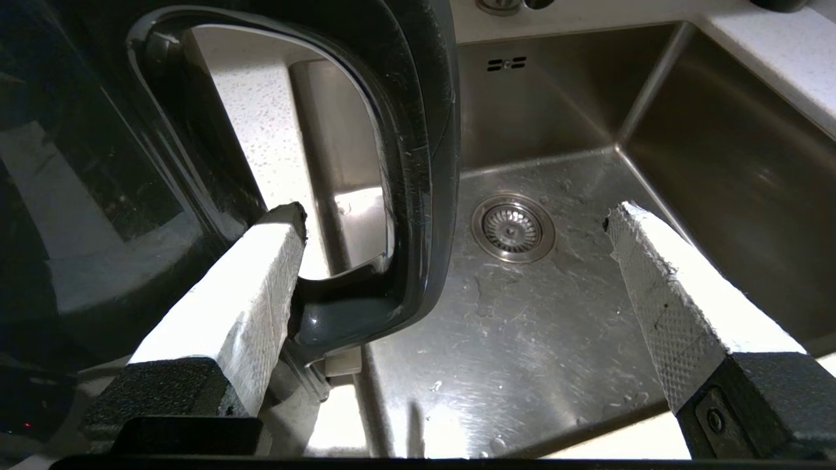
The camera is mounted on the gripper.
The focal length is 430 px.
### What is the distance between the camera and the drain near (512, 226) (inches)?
23.6in

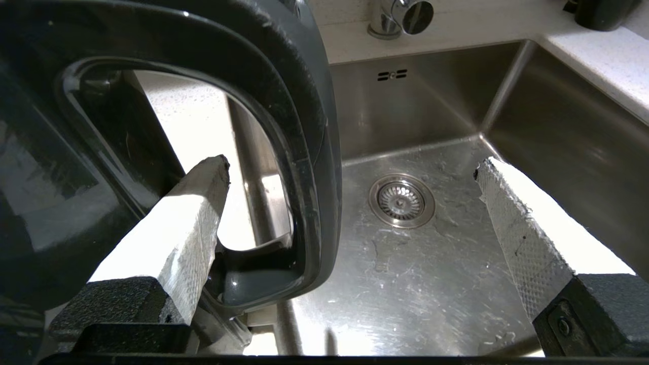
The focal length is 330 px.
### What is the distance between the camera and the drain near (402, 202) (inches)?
23.3in

